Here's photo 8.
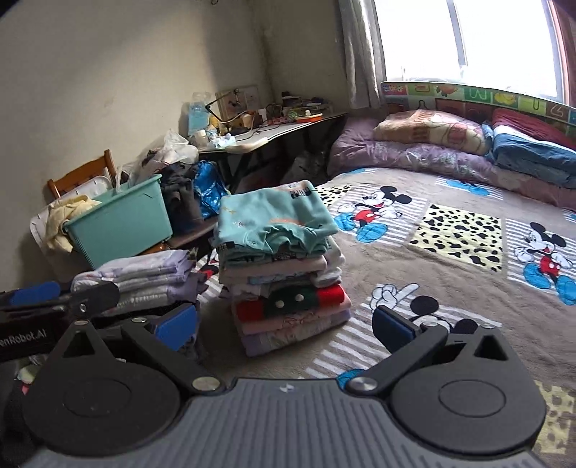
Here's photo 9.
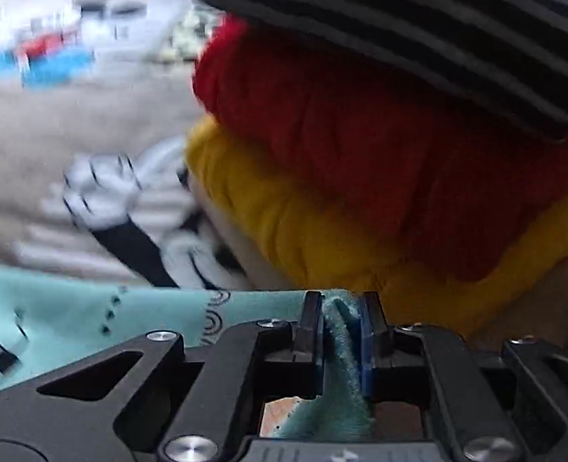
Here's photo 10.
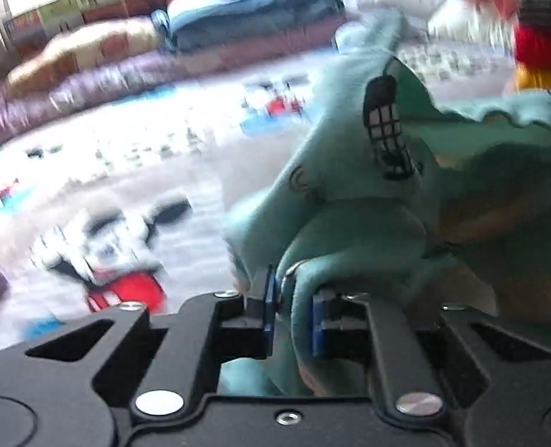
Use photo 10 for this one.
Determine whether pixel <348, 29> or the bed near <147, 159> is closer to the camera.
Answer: The bed near <147, 159>.
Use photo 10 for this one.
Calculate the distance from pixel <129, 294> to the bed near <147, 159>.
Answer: 0.37 meters.
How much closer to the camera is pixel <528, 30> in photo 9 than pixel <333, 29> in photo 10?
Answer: 1.12 meters.
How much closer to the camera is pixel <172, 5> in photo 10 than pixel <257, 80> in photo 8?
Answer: 0.44 meters.
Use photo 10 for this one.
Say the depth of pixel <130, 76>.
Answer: 1.22 meters.
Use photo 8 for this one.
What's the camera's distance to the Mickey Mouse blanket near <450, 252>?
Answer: 0.59 meters.
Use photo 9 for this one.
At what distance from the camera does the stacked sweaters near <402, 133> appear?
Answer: 0.16 meters.
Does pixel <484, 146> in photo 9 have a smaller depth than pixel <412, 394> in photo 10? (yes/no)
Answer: No.
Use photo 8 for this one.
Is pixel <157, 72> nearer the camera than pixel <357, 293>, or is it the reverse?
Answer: Pixel <357, 293>.
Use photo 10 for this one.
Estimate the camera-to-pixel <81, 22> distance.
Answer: 1.49 meters.
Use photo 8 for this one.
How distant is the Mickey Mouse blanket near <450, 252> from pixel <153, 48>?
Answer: 1.83 meters.
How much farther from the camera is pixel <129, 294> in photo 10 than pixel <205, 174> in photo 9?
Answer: 0.17 meters.
